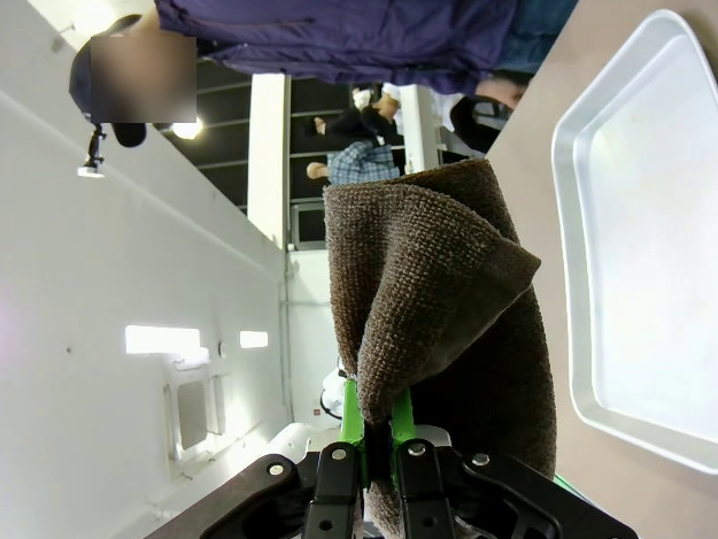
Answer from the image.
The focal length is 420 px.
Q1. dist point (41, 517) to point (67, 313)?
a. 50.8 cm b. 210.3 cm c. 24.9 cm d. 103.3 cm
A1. d.

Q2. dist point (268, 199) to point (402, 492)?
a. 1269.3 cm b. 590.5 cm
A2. b.

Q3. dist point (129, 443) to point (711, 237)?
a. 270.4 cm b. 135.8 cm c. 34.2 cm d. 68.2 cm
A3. a.

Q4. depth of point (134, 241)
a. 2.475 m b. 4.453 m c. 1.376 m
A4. a.

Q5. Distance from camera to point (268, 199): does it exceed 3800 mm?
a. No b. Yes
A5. b.

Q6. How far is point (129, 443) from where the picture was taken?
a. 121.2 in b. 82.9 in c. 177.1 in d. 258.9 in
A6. b.

